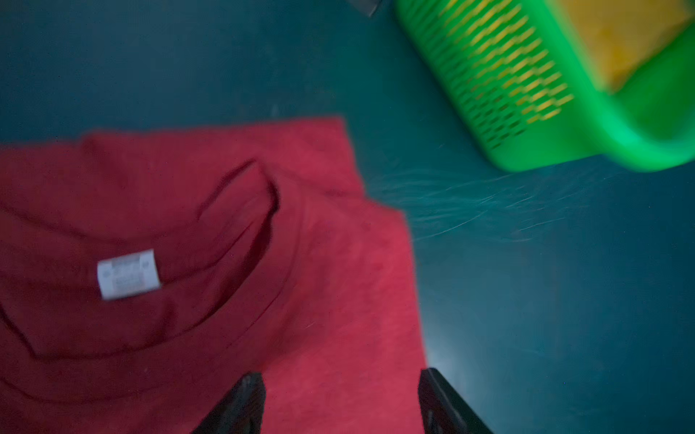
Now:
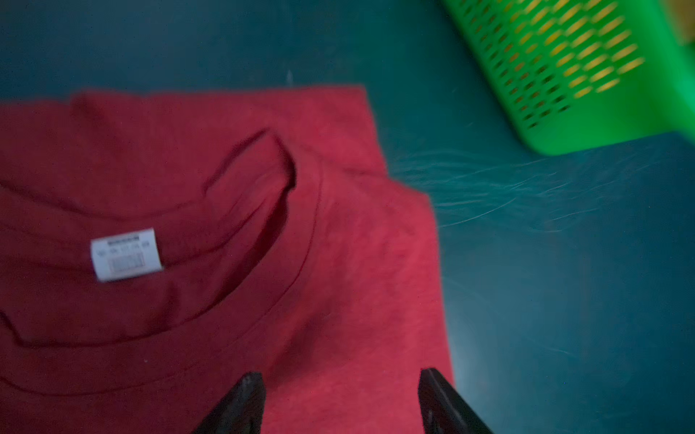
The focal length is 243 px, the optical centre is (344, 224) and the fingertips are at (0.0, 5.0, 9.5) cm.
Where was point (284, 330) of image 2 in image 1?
[270, 338]
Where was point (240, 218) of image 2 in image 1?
[230, 239]
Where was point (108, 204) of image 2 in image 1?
[112, 229]
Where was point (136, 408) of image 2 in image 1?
[135, 413]
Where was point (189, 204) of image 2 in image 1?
[184, 227]
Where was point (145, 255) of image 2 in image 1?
[145, 274]
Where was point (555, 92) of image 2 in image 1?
[511, 118]
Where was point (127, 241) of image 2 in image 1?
[129, 262]
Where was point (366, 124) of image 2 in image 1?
[344, 151]
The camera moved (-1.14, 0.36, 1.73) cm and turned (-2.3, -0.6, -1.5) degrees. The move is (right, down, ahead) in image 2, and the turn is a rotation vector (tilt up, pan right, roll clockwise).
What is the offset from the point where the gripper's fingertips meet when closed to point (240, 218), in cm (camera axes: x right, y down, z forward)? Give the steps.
Same point in image 1: (230, 239)
Lens distortion: small
Corrected for the turn = (230, 239) rotated by (2.3, 0.6, 1.5) degrees = (233, 226)
Parallax in y = 226 - 218 = 8 px, too small to triangulate
Estimated depth: about 13.6 cm
Right of the camera = (x - centre x) * depth / focal length = (240 - 344) * 13.6 / 243 = -5.8 cm
Down from the camera = (y - centre y) * depth / focal length = (218 - 224) * 13.6 / 243 = -0.3 cm
From the fingertips = (right, down, depth) - fingertips = (-5.8, -0.3, 13.6) - (0.0, 5.0, 9.5) = (-5.8, -5.3, 4.1) cm
Between the fingers? no
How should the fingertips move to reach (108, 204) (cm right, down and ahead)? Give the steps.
Same point in image 1: (112, 229)
Lens distortion: small
Corrected for the turn = (112, 229) rotated by (2.3, 0.6, 1.5) degrees = (117, 213)
Parallax in x = 117 - 108 = 9 px, too small to triangulate
Estimated depth: about 12.1 cm
Right of the camera = (x - centre x) * depth / focal length = (108 - 344) * 12.1 / 243 = -11.8 cm
Down from the camera = (y - centre y) * depth / focal length = (204 - 224) * 12.1 / 243 = -1.0 cm
From the fingertips = (right, down, depth) - fingertips = (-11.8, -1.0, 12.1) - (0.0, 5.0, 9.5) = (-11.8, -6.0, 2.6) cm
Between the fingers? no
